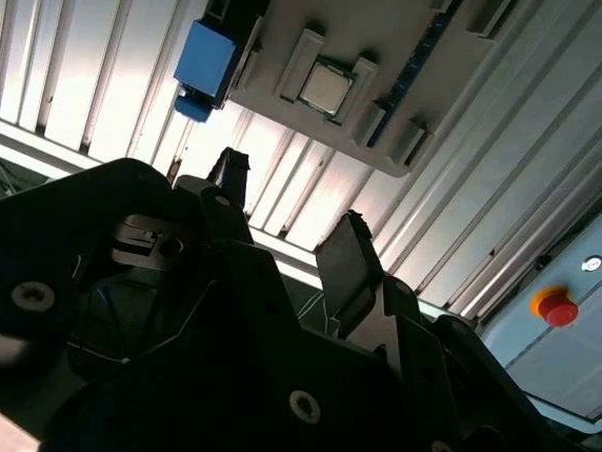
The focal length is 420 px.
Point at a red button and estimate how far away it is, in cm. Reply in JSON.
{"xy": [558, 308], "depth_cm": 37.2}
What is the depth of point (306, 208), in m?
0.398
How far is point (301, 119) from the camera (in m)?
0.348
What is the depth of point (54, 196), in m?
0.084
